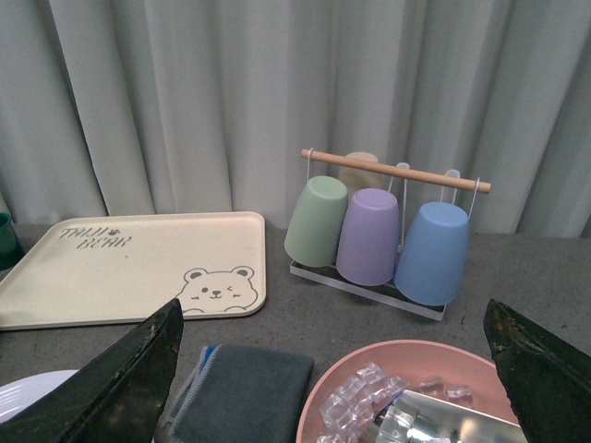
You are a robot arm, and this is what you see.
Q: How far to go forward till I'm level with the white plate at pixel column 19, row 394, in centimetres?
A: About 15.2 cm
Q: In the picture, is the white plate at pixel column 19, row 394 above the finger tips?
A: No
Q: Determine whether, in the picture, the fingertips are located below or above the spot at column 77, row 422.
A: Above
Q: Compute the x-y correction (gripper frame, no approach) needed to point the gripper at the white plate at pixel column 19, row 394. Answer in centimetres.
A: Left 28.2 cm, then down 25.5 cm
